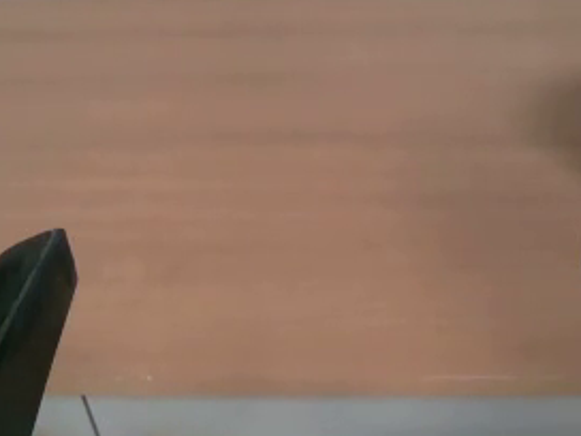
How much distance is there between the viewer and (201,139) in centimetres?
57.9

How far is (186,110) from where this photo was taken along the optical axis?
617 mm

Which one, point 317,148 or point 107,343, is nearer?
point 107,343

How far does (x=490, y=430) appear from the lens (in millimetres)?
408

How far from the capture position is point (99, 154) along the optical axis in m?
0.565

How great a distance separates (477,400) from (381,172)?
212 mm

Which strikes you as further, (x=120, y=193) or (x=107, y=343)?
(x=120, y=193)

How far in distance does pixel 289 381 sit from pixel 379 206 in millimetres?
171

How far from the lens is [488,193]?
51.5cm

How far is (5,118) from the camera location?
61.4 centimetres

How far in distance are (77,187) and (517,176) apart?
0.336m

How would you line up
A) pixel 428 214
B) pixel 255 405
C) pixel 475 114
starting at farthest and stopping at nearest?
pixel 475 114 > pixel 428 214 > pixel 255 405

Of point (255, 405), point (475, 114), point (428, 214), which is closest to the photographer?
point (255, 405)

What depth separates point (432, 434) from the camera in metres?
0.412

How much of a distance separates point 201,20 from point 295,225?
36.7cm

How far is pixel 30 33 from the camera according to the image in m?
0.757

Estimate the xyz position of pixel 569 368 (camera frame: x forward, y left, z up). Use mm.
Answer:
(386, -159, -86)

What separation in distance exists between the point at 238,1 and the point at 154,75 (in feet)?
0.617

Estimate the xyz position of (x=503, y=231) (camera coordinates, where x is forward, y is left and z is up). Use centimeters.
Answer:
(48.1, -14.8, -1.0)

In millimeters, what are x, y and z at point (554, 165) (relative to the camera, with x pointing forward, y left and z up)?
(543, -206, 40)

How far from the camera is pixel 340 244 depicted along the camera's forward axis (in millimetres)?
472

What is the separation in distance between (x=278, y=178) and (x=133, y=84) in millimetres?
208
